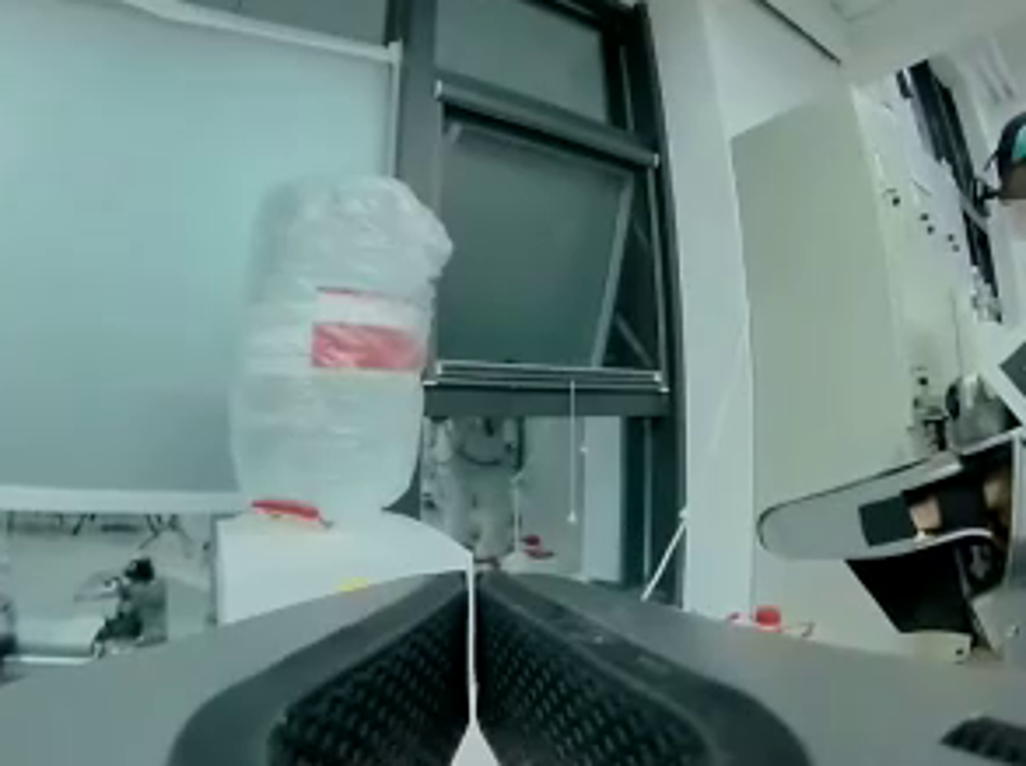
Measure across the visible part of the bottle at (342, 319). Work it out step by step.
True size ~ 46.7 cm
Edge pixels: (312, 512), (364, 181)
Size in pixels = sqrt((364 - 312)**2 + (512 - 181)**2) = 335 px
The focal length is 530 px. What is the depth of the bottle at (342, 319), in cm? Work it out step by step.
Distance = focal length * true size / size in pixels = 530 * 46.7 / 335 = 73.9 cm
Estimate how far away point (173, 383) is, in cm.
118.4
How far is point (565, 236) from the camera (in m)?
1.713
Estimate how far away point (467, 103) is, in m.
1.529
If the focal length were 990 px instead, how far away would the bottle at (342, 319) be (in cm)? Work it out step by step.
Distance = focal length * true size / size in pixels = 990 * 46.7 / 335 = 138.0 cm
